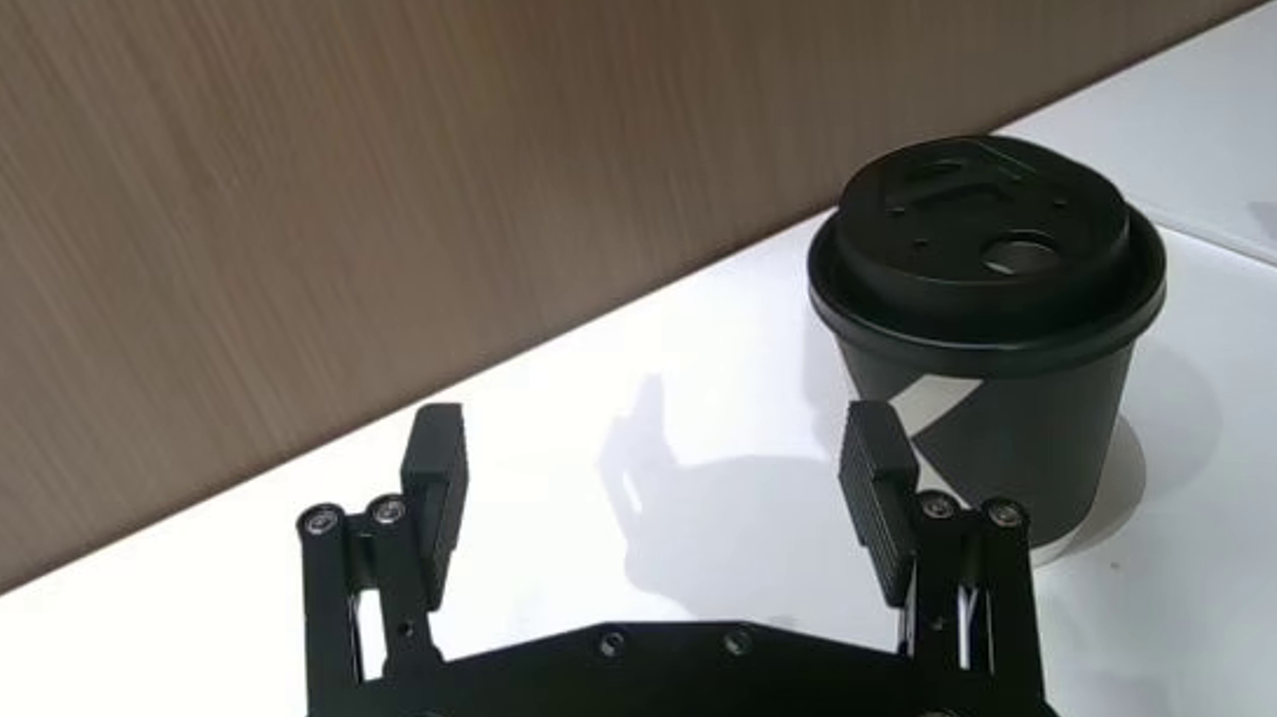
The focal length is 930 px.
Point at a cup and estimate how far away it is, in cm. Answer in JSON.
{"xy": [985, 275], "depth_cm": 20.9}
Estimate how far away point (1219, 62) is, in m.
0.517
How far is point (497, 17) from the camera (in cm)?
35.5
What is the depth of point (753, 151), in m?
0.436
